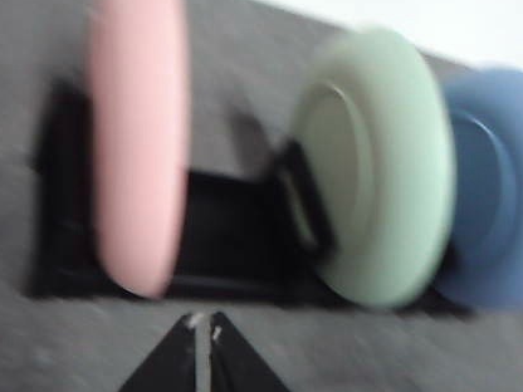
Q: Is the green plate at pixel column 371, row 131 closest to the right or left edge of the photo? Answer in JSON.
A: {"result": "right"}
Q: Suppose a fan blew on the green plate at pixel column 371, row 131 from the side that faces away from the centre of the picture. Which way would it get pushed, left or right? Answer in JSON.
A: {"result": "left"}
Q: If the camera pans right, does the pink plate at pixel column 138, row 50 leave the frame earlier or later than whatever is at the centre right now? Answer in JSON.
A: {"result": "earlier"}
Q: If the camera were level and pointing due north, would the blue plate at pixel column 522, row 216 be toward the east or west? Answer in JSON.
A: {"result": "east"}
